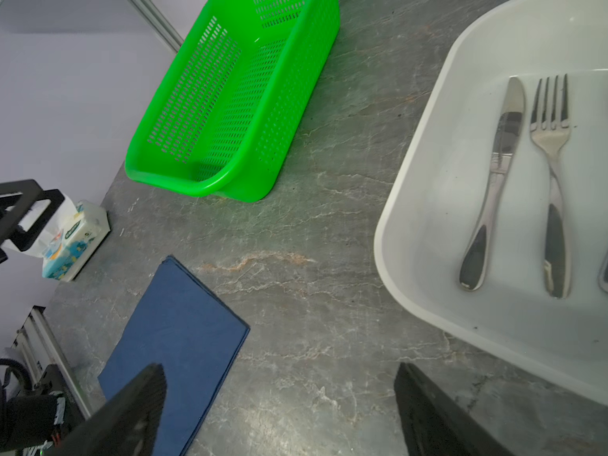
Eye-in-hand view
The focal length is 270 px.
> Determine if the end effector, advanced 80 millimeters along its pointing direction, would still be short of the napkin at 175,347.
yes
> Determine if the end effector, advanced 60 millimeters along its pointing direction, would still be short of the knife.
yes
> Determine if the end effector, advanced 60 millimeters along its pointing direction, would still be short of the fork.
yes
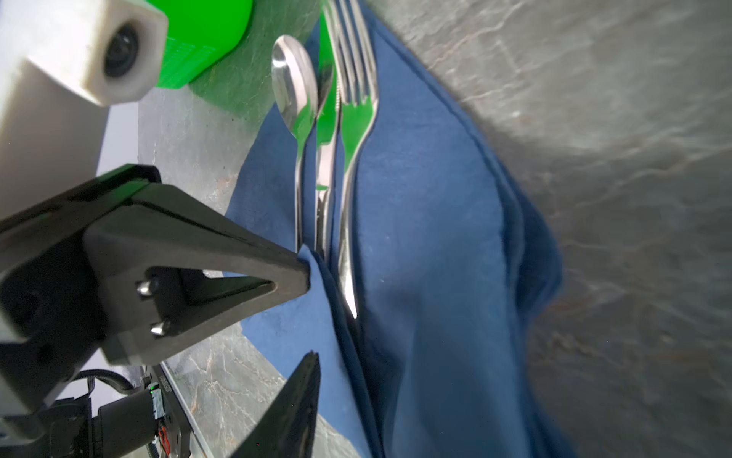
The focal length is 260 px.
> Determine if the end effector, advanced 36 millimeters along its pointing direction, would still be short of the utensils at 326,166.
yes
